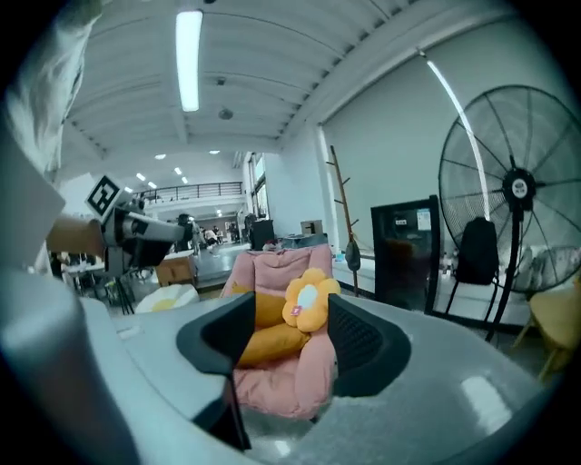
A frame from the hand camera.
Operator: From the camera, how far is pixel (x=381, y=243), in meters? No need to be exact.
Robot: Maybe 0.73 m.
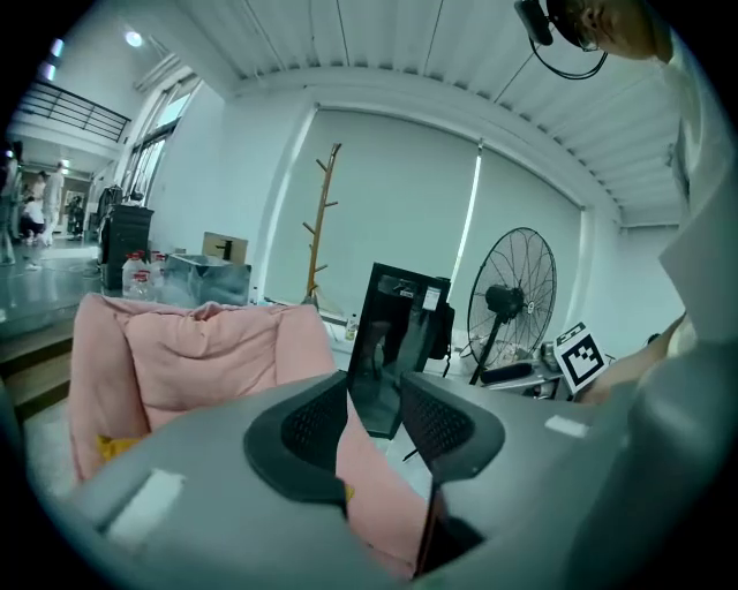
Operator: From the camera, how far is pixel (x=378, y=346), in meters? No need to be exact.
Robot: Maybe 0.81 m.
